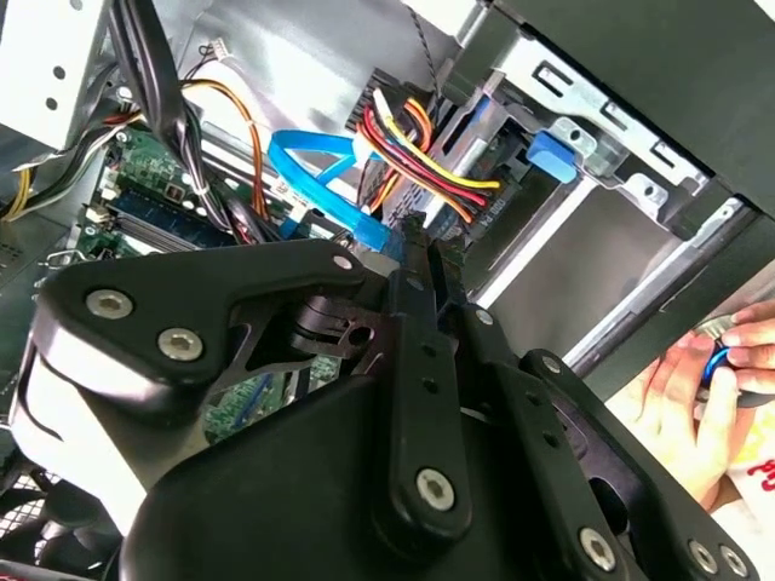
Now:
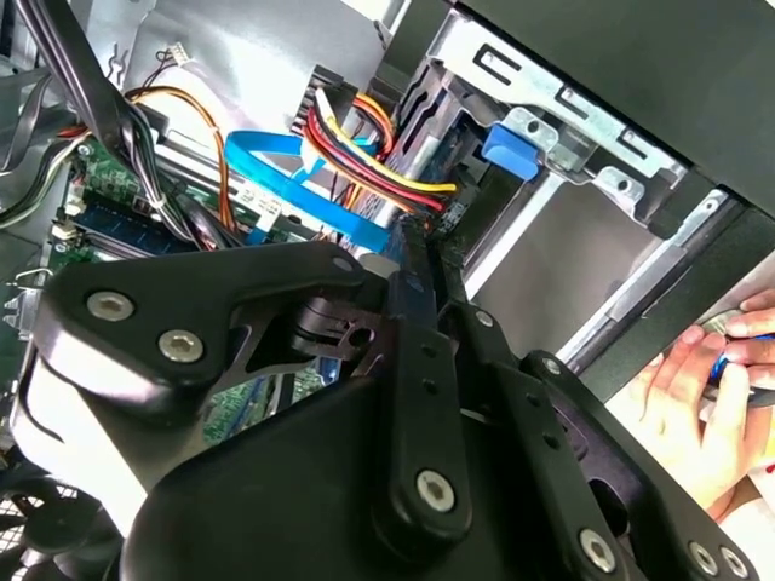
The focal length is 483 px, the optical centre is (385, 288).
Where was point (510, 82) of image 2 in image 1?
[562, 95]
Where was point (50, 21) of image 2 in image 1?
[137, 18]
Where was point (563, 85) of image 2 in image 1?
[608, 100]
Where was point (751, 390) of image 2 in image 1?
[739, 392]
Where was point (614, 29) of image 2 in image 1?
[657, 53]
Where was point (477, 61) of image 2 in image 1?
[535, 75]
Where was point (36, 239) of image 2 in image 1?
[65, 221]
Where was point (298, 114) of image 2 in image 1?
[353, 112]
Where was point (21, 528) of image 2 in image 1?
[39, 502]
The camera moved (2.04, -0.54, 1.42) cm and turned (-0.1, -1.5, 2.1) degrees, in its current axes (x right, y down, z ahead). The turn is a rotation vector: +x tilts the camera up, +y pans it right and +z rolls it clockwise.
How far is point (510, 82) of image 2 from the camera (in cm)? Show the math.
Match in image 1: (562, 95)
Lens distortion: small
With the camera's turn undone = (562, 95) rotated by (0.1, 1.5, -2.1) degrees = (569, 85)
Disparity in x = 569 − 510 = 59 px
Pixels from centre = 569 − 385 = 184 px
Depth = (focal length × move right − pixels from centre × move ahead) ÷ disparity = (483 × 2.04 − 184 × 1.42) ÷ 59 = (985.32 − 261.28) ÷ 59 = 724.04 ÷ 59 = 12.3 cm
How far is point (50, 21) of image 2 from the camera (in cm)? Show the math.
Match in image 1: (137, 18)
Lens distortion: small
With the camera's turn undone = (137, 18) rotated by (0.1, 1.5, -2.1) degrees = (143, 29)
Disparity in x = 143 − 50 = 93 px
Pixels from centre = 143 − 385 = -242 px
Depth = (focal length × move right − pixels from centre × move ahead) ÷ disparity = (483 × 2.04 − (-242) × 1.42) ÷ 93 = (985.32 − (-343.64)) ÷ 93 = 1328.96 ÷ 93 = 14.3 cm
